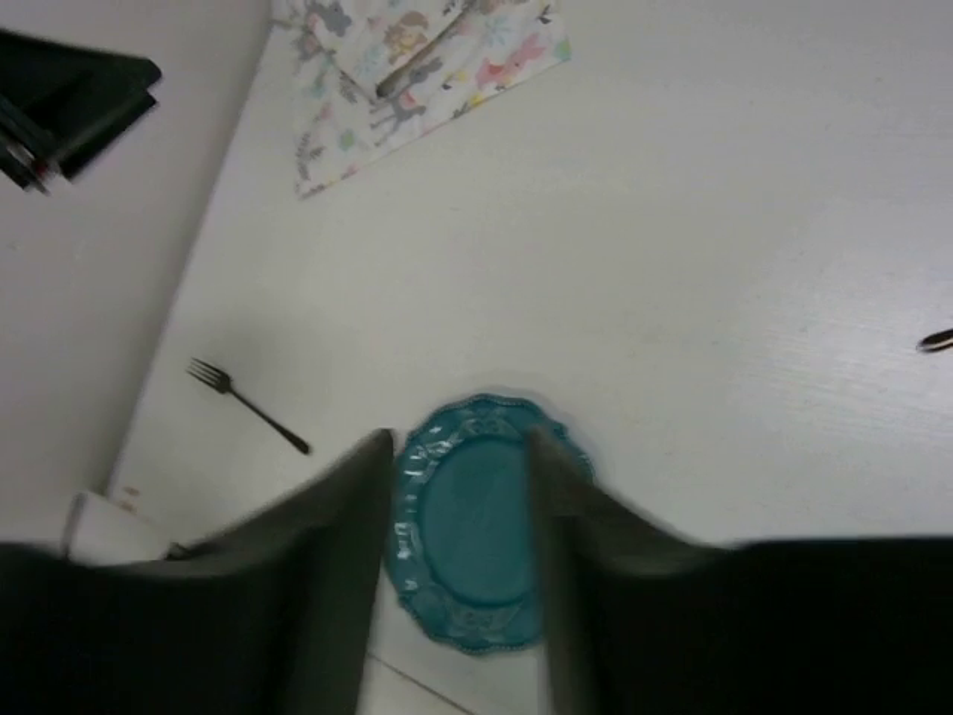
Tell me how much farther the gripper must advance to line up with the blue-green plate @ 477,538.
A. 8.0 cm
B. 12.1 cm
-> B
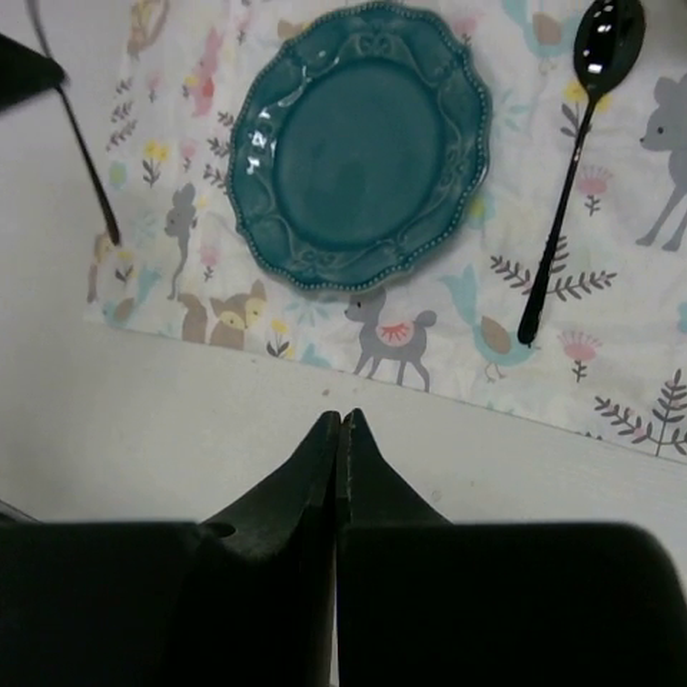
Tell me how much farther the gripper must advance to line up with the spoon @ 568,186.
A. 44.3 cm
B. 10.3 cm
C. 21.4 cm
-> C
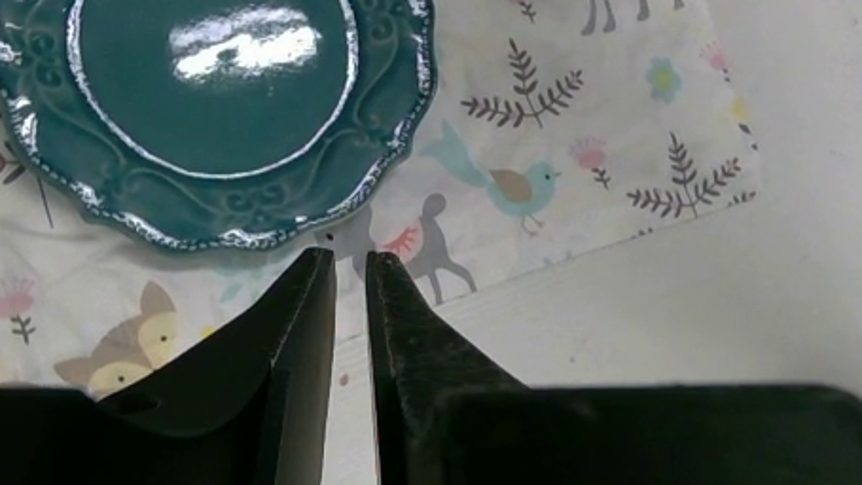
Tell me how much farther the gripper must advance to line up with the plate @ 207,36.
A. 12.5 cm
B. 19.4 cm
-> B
